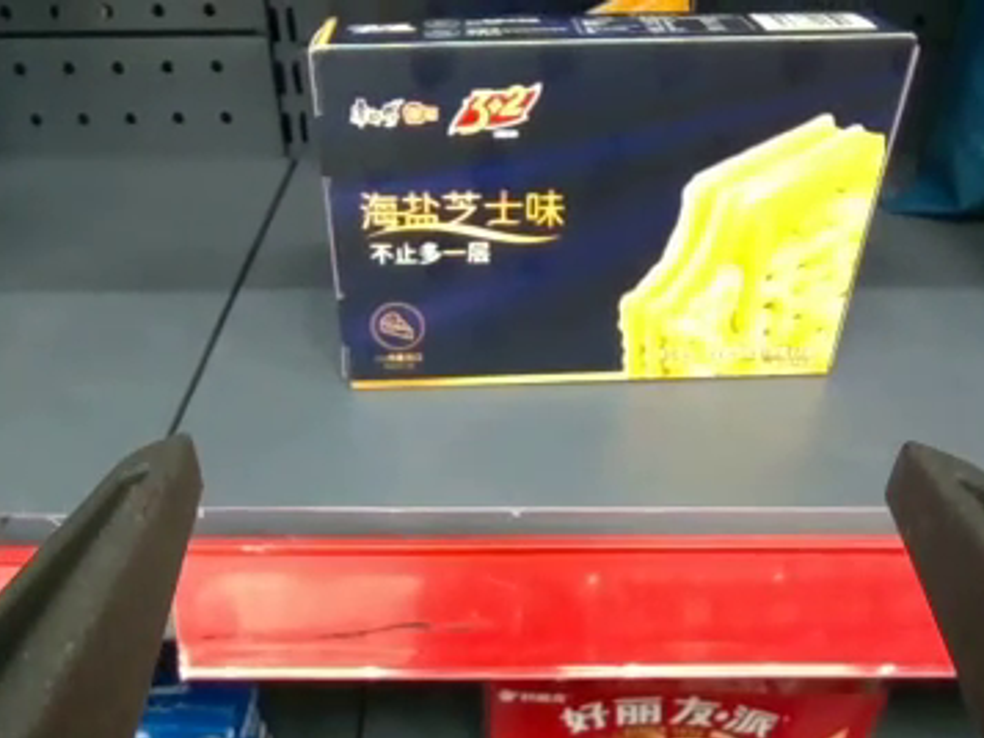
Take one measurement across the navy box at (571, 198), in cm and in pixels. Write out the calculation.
Actual size ~ 17.1 cm
Edges: (327, 206), (878, 190)
Size in pixels = sqrt((878 - 327)**2 + (206 - 190)**2) = 551 px
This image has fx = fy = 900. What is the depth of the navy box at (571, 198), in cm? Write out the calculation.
Distance = focal length * actual size / size in pixels = 900 * 17.1 / 551 = 27.9 cm
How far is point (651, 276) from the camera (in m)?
0.292
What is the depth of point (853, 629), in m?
0.261
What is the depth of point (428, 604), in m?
0.260
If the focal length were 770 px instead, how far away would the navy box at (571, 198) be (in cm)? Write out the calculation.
Distance = focal length * actual size / size in pixels = 770 * 17.1 / 551 = 23.9 cm
